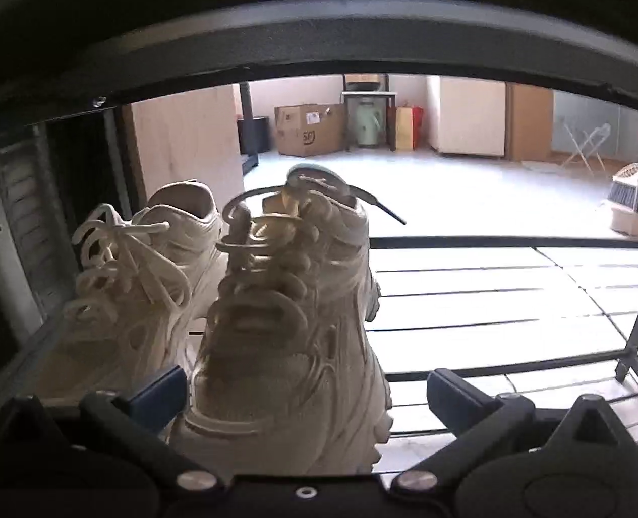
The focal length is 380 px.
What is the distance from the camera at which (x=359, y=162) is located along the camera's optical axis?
2.246 metres

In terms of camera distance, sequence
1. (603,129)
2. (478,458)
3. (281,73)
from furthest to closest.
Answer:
(603,129), (281,73), (478,458)

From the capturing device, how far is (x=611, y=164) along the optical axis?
204.8 cm

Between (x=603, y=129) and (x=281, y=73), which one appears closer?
(x=281, y=73)

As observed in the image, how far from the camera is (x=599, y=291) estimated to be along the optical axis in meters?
0.777

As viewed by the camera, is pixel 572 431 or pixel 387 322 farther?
pixel 387 322

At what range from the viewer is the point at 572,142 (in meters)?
2.101

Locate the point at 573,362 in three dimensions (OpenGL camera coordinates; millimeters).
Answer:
(455, -174, -535)

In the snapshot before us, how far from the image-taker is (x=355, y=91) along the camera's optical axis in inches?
98.32

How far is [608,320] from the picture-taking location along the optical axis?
665mm

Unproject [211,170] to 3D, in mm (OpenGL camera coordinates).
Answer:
(-194, 164, -653)

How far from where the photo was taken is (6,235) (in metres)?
0.266

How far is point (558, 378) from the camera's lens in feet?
1.686

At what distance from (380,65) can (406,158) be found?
2.172 m

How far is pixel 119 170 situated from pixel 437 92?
2.354 metres

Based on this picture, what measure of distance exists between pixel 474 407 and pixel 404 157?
2.381 metres

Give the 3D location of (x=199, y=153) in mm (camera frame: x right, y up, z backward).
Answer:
(-199, 180, -596)

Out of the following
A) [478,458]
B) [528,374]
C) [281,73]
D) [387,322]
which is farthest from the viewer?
[387,322]

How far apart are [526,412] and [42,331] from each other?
1.319 ft

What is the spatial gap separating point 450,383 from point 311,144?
250.5 centimetres

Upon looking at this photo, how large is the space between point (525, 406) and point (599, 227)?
1.541 meters

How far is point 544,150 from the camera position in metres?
2.141

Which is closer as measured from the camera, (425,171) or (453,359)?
(453,359)
